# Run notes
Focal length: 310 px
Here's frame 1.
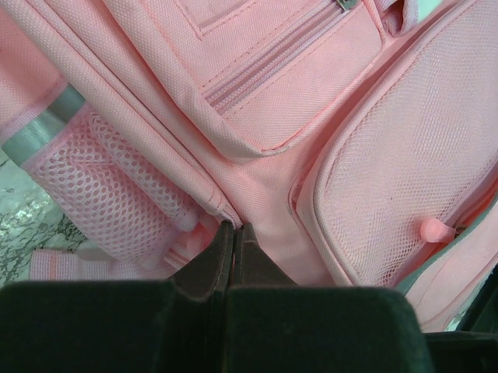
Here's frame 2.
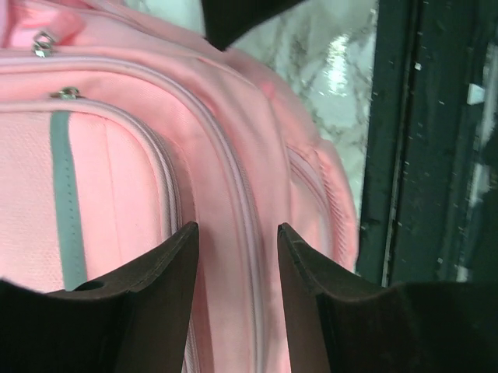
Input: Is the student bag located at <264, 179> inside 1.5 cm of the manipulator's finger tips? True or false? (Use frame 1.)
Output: false
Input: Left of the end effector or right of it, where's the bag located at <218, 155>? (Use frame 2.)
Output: left
